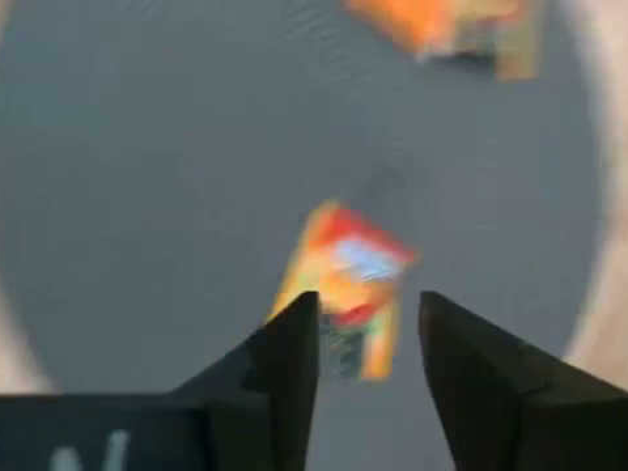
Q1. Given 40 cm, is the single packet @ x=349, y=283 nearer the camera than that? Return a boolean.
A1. True

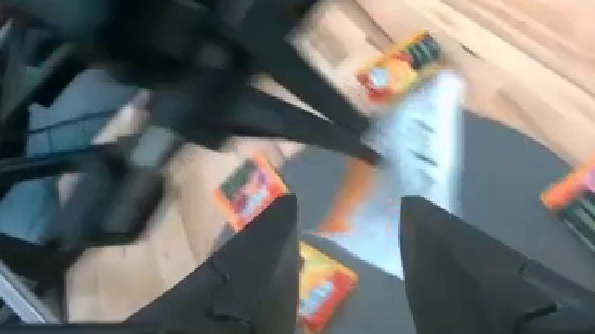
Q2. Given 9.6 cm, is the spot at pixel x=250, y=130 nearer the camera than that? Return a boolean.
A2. False

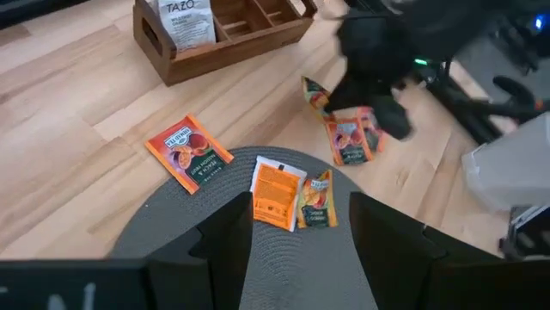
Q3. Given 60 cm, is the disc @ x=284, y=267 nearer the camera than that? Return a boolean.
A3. True

